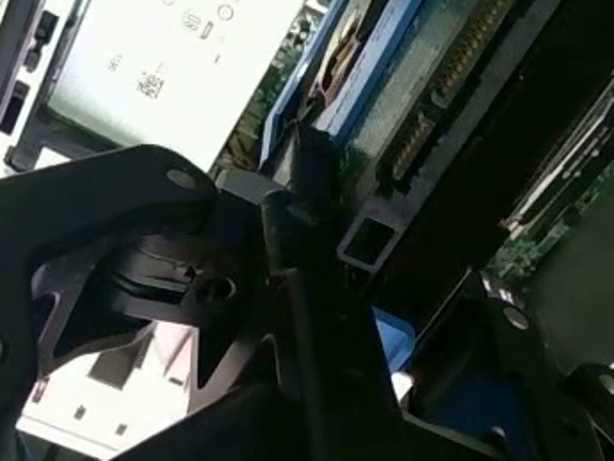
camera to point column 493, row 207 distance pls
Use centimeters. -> 11.4 centimeters.
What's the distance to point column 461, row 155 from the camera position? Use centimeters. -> 10.9 centimeters.
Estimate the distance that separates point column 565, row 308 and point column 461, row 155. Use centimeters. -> 36.9 centimeters.
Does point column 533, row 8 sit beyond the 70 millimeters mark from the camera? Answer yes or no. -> Yes.
